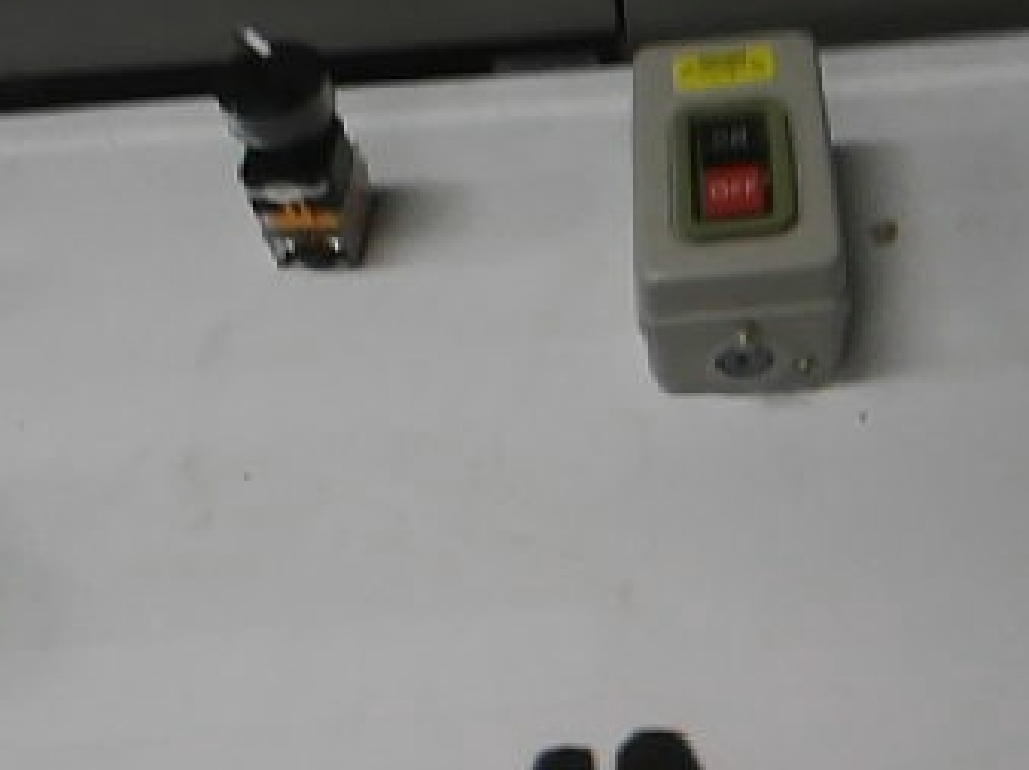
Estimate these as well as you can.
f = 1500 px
The width of the grey switch box at (x=741, y=245) is five centimetres.
The true length of the grey switch box at (x=741, y=245), not its pixel size, is eleven centimetres.
